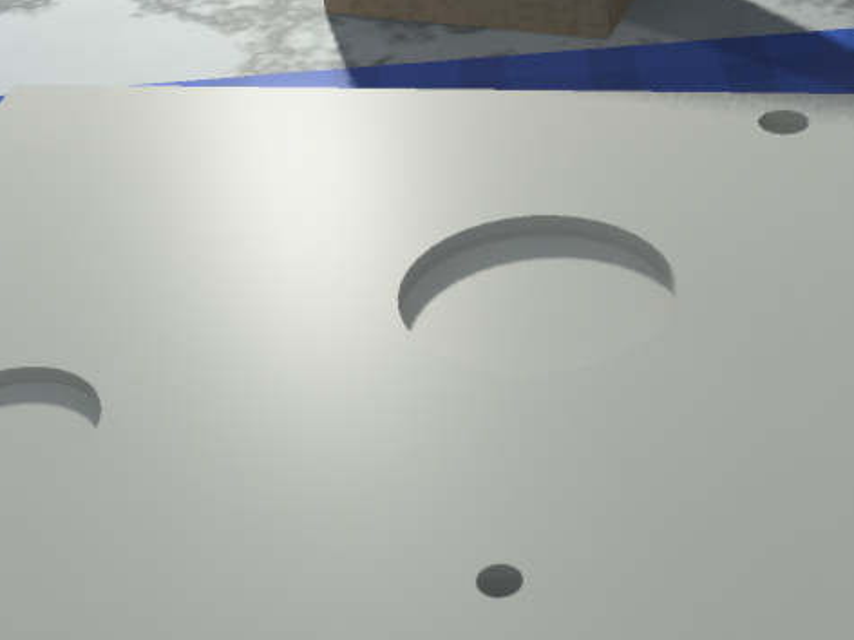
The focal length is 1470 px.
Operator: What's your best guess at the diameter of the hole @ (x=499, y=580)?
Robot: 0.7 centimetres
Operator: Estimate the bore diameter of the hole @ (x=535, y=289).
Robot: 5.3 centimetres
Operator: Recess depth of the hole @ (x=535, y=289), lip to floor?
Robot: 0.5 centimetres
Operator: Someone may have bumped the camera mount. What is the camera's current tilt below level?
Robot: 35 degrees
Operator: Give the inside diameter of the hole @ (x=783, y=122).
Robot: 1.1 centimetres
